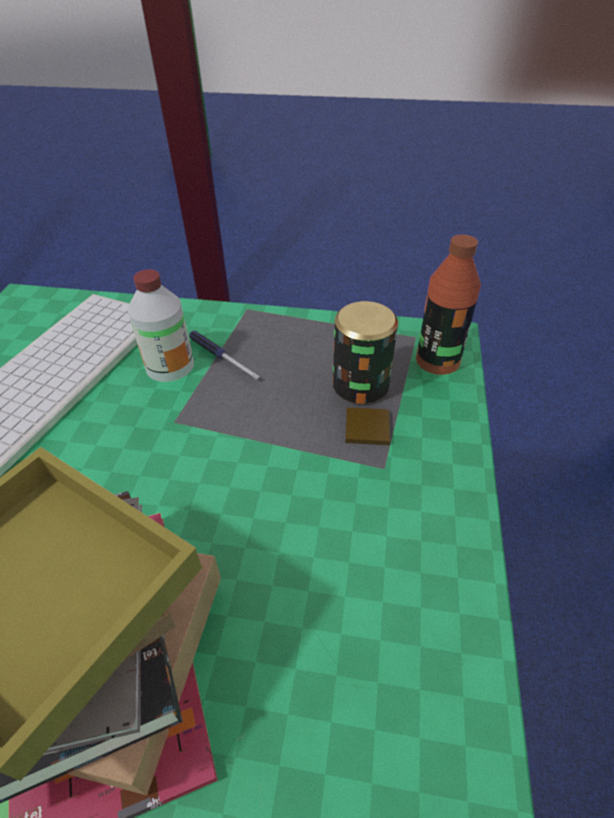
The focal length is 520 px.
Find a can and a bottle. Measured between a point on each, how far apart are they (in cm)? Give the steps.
Can: pixel (364, 351), depth ≈ 59.3 cm
Bottle: pixel (160, 328), depth ≈ 63.2 cm
Difference in the image plane ≈ 24.7 cm
Depth difference = 63.2 - 59.3 = 3.9 cm
Straight-line distance = √(difference in the image plane² + depth difference²) = √(24.7² + 3.9²) = 25.0 cm
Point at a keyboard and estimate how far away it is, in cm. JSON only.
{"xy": [59, 371], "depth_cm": 68.6}
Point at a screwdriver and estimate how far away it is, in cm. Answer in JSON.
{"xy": [218, 351], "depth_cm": 71.5}
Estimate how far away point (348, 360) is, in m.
0.611
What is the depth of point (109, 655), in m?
0.314
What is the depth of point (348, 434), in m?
0.613
